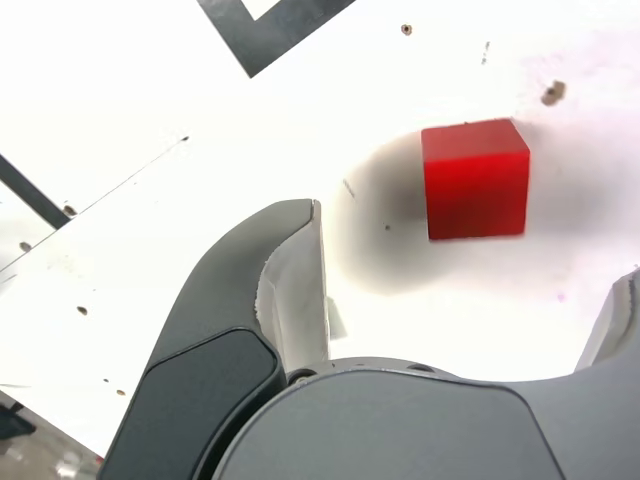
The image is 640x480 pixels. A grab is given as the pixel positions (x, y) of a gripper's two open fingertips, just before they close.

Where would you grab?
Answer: [[399, 176], [539, 161]]

